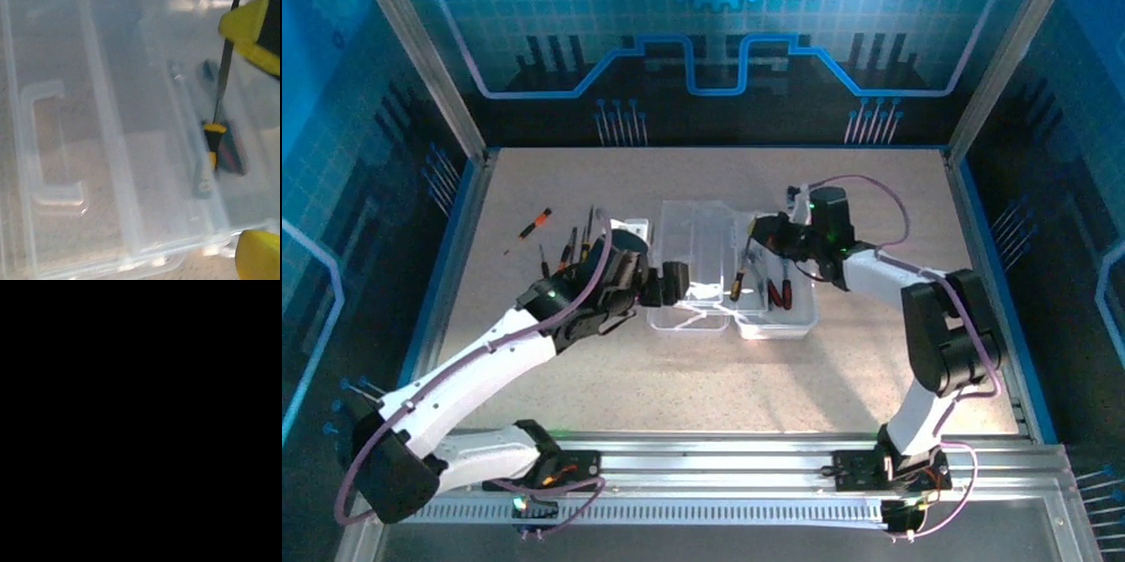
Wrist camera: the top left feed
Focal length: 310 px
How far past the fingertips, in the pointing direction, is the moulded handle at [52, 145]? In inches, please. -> Approx. 8.0 inches.
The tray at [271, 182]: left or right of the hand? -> Right.
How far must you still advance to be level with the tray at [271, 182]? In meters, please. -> Approx. 0.235 meters.
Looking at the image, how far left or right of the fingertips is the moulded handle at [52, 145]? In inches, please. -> 1.9 inches left.
